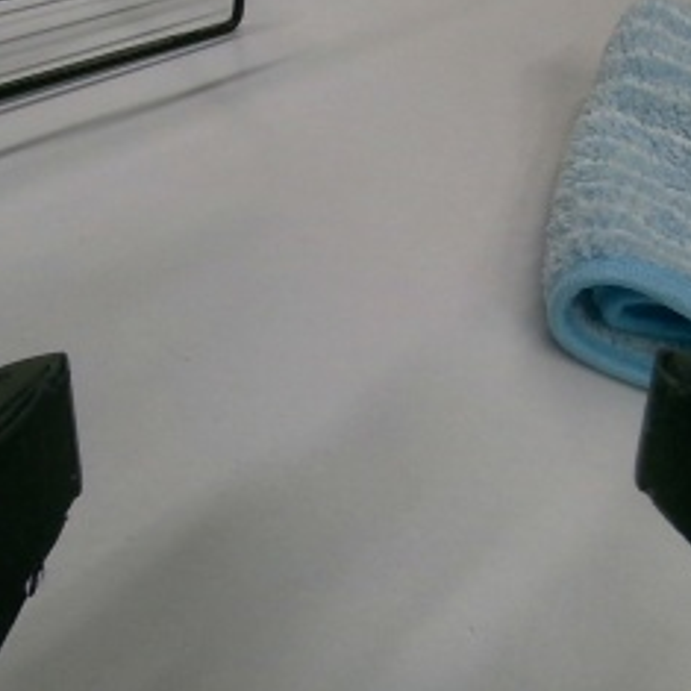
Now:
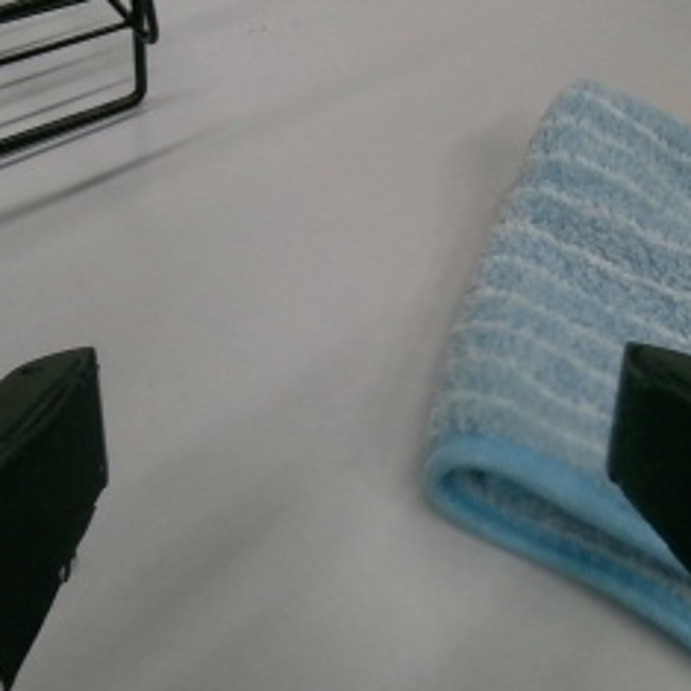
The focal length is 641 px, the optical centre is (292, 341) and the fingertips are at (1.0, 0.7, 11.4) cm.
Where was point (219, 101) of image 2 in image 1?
[307, 28]
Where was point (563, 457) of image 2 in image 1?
[684, 273]
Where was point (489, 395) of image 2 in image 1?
[607, 228]
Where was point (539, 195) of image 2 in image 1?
[622, 86]
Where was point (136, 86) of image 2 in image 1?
[233, 14]
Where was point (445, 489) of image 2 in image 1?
[567, 323]
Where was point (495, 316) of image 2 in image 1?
[597, 177]
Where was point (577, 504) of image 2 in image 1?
out of view
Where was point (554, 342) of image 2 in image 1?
[655, 198]
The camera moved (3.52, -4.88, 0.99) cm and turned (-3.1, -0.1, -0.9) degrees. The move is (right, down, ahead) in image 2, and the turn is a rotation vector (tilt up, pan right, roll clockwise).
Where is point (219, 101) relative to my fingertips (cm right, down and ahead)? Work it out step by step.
Same point in image 1: (307, 28)
Lens distortion: small
With the camera's turn undone = (307, 28) rotated by (3.1, 0.1, 0.9) degrees = (314, -16)
Shift in y = -16 − 101 = -117 px
Pixels from centre = -16 − 341 = -357 px
Depth = (focal length × move down − pixels from centre × move ahead) ÷ shift = (641 × (-4.88) − (-357) × 0.99) ÷ (-117) = (-3128.08 − (-353.43)) ÷ (-117) = -2774.65 ÷ (-117) = 23.7 cm
Right of the camera = (x − centre x) × depth ÷ focal length = (219 − 292) × 23.7 ÷ 641 = -2.7 cm
Down from the camera = (y − centre y) × depth ÷ focal length = (101 − 341) × 23.7 ÷ 641 = -8.9 cm
From the fingertips = (right, down, depth) − fingertips = (-2.7, -8.9, 23.7) − (1.0, 0.7, 11.4) = (-3.7, -9.6, 12.3) cm
If I closed now, would that point be between the fingertips? no
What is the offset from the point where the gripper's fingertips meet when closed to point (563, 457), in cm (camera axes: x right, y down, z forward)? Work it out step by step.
Same point in image 1: (684, 273)
Lens distortion: small
With the camera's turn undone = (684, 273) rotated by (3.1, 0.1, 0.9) degrees = (690, 244)
Shift in y = 244 − 457 = -213 px
Pixels from centre = 244 − 341 = -97 px
Depth = (focal length × move down − pixels from centre × move ahead) ÷ shift = (641 × (-4.88) − (-97) × 0.99) ÷ (-213) = (-3128.08 − (-96.03)) ÷ (-213) = -3032.05 ÷ (-213) = 14.2 cm
Right of the camera = (x − centre x) × depth ÷ focal length = (563 − 292) × 14.2 ÷ 641 = 6.0 cm
Down from the camera = (y − centre y) × depth ÷ focal length = (457 − 341) × 14.2 ÷ 641 = 2.6 cm
From the fingertips = (right, down, depth) − fingertips = (6.0, 2.6, 14.2) − (1.0, 0.7, 11.4) = (5.0, 1.9, 2.8) cm
If I closed now, would that point be between the fingertips? no
